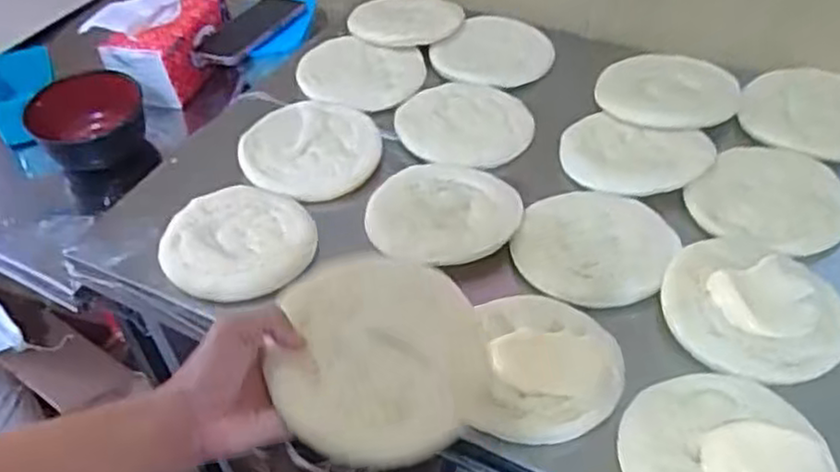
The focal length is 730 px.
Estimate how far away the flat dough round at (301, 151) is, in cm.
78.3
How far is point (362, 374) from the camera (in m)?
0.476
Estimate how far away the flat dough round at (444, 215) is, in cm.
71.0
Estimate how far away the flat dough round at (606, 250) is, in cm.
67.8
